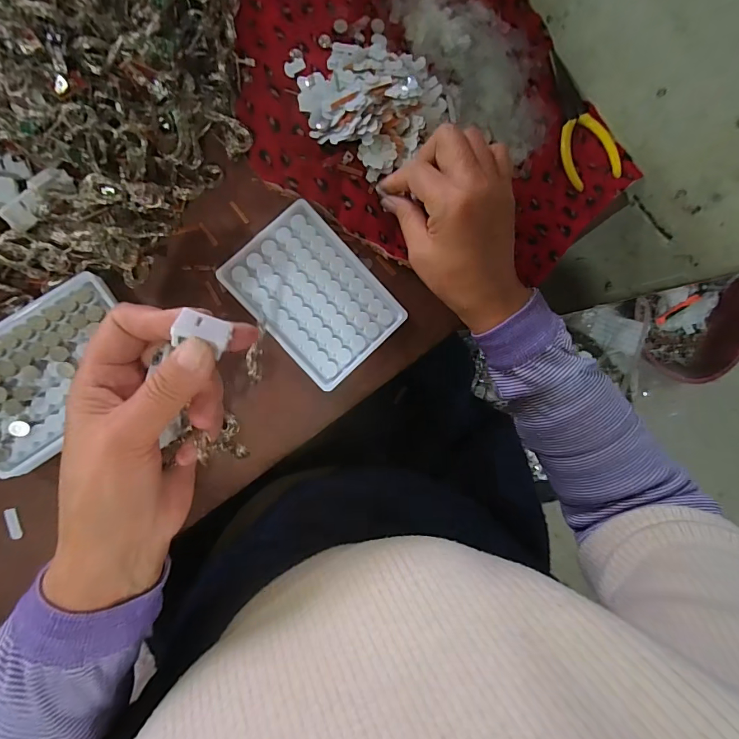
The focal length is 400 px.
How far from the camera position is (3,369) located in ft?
0.920

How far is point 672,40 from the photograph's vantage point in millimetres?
281

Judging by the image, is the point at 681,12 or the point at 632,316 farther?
the point at 632,316

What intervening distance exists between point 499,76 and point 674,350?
3.992 ft

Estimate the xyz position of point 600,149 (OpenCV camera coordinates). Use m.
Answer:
(0.210, -0.200, 0.359)

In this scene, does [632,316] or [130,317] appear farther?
[632,316]

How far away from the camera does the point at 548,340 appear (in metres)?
0.296

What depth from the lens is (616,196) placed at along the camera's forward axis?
36.5cm

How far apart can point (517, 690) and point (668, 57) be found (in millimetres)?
419

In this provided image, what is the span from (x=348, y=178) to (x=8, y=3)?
0.786ft

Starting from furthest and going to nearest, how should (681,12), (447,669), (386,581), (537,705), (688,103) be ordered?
(688,103) > (681,12) > (386,581) > (447,669) > (537,705)

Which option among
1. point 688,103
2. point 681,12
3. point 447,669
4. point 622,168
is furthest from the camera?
point 622,168

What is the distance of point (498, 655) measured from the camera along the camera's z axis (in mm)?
193

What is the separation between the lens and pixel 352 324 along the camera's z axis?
331 millimetres

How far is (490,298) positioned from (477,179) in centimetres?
8.1

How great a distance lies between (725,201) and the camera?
0.319 metres

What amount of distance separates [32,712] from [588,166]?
0.541 m

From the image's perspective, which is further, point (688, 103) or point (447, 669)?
point (688, 103)

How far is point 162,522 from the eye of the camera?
0.222 meters

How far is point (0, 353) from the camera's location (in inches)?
11.11

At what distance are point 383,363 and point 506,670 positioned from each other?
22.3 centimetres

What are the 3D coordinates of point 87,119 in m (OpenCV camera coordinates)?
(-0.193, -0.171, 0.271)

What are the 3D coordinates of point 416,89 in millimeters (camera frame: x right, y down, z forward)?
(37, -220, 312)
